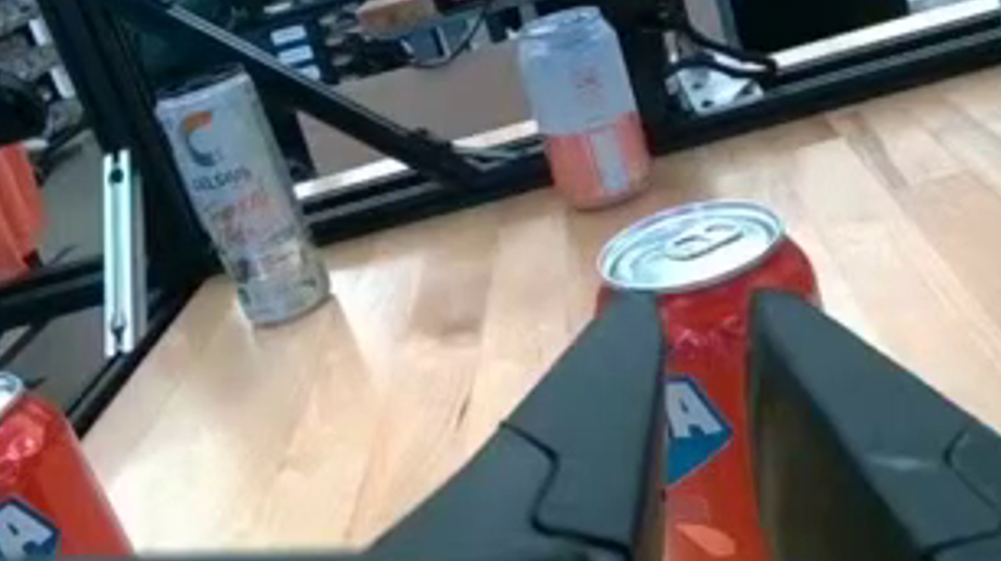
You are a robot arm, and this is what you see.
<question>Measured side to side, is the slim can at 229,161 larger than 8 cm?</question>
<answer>no</answer>
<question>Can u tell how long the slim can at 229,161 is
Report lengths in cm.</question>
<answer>about 15.2 cm</answer>
